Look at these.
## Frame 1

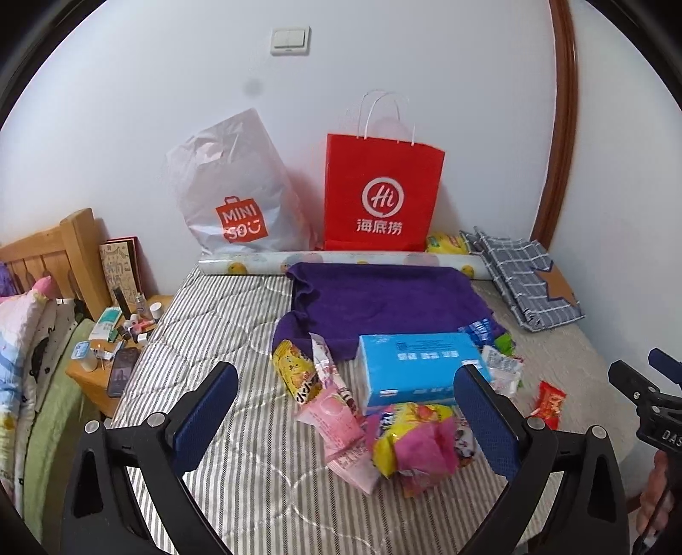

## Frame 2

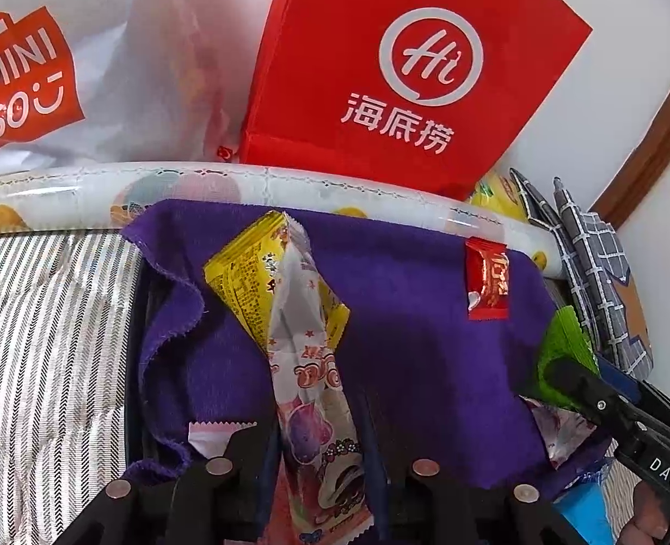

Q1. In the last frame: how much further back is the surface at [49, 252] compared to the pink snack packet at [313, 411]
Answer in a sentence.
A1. Depth difference is 7.1 cm.

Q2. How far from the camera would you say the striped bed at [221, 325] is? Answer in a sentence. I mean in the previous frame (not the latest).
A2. It's 38.5 cm away.

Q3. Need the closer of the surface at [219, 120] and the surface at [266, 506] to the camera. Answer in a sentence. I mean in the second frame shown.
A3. The surface at [266, 506] is closer to the camera.

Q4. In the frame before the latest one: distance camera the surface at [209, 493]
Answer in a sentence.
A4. It's 17.6 cm away.

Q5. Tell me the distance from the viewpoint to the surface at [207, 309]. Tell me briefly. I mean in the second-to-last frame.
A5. Approximately 41.1 cm.

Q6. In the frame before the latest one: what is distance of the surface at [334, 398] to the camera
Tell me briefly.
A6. About 26.1 cm.

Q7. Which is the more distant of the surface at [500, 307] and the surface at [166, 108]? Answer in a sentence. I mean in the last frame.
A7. It would be the surface at [500, 307].

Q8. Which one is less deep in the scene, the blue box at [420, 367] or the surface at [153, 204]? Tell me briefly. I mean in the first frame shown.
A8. Should be the blue box at [420, 367].

